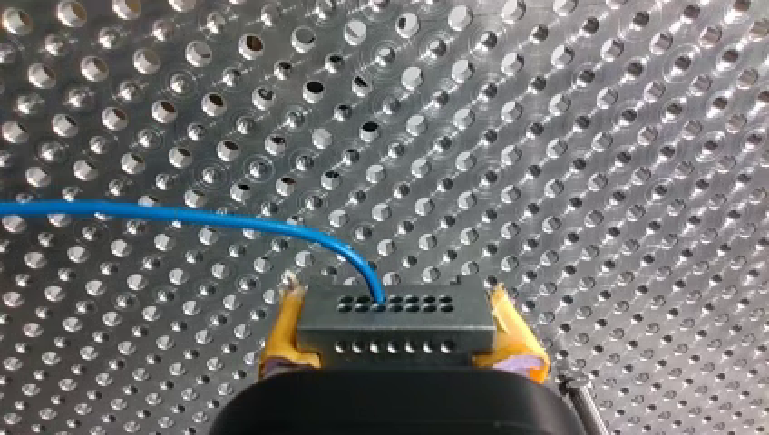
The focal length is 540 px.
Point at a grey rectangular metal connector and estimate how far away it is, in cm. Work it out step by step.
Position in the image: (428, 328)
Opposite edges: (298, 325), (494, 325)
Size in pixels = 494 - 298 = 196 px
True size ~ 4.0 cm
Depth = focal length * true size / size in pixels = 540 * 4.0 / 196 = 11.0 cm
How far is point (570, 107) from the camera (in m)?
0.23
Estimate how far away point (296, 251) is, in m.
0.26
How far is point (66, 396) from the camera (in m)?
0.30
